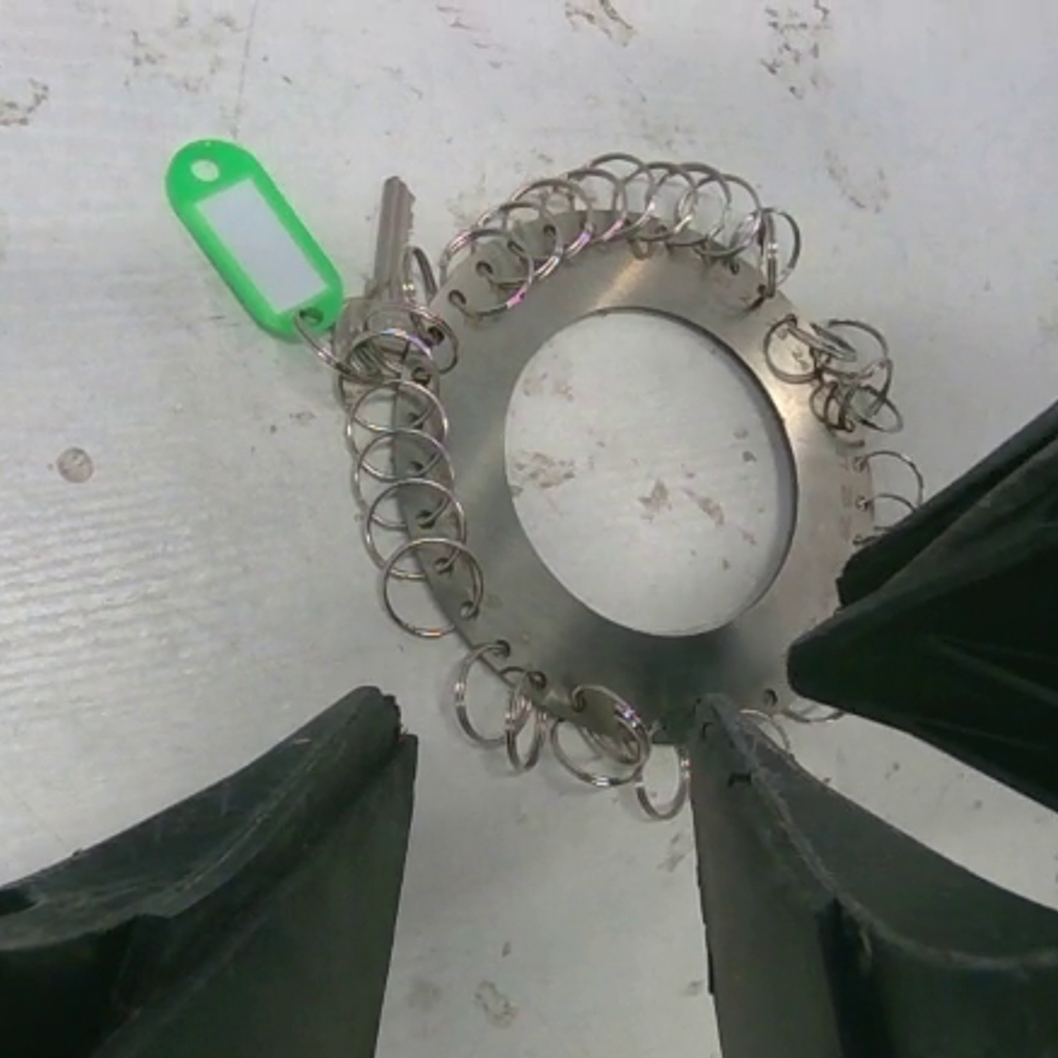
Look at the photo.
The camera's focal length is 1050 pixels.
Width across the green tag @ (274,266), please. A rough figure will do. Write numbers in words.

Twenty-two millimetres

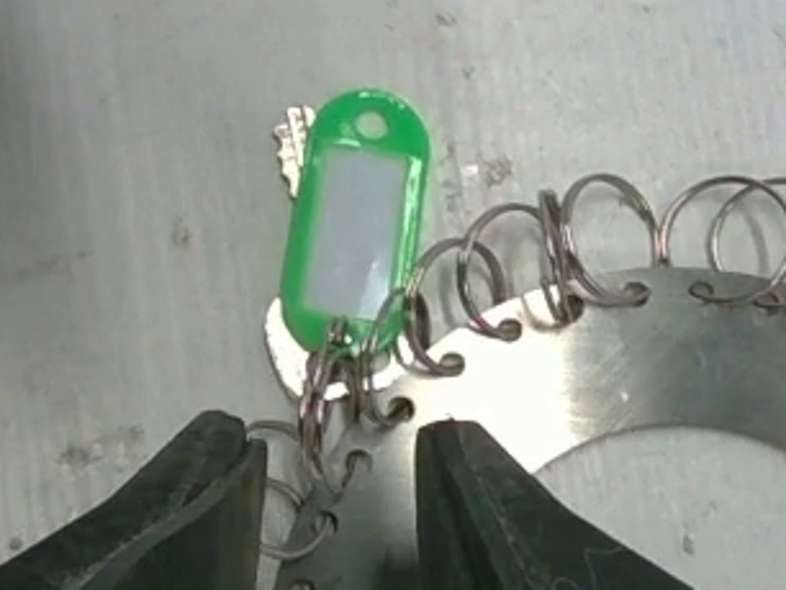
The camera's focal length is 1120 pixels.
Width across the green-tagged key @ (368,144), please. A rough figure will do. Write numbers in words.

Twenty-three millimetres

